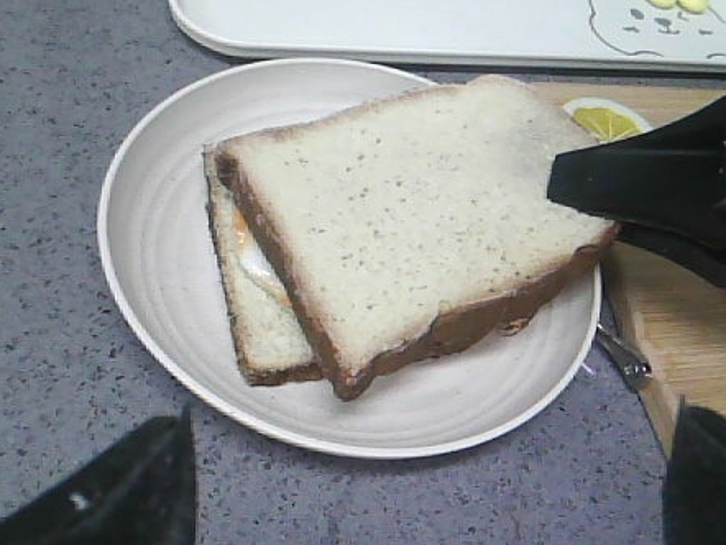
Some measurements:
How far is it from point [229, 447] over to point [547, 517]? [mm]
116 millimetres.
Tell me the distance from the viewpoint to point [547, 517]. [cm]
28.7 centimetres.
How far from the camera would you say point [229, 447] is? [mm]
281 millimetres.
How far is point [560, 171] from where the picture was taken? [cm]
30.7 centimetres.
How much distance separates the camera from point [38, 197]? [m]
0.330 metres.
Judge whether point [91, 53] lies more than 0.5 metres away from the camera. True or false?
False.
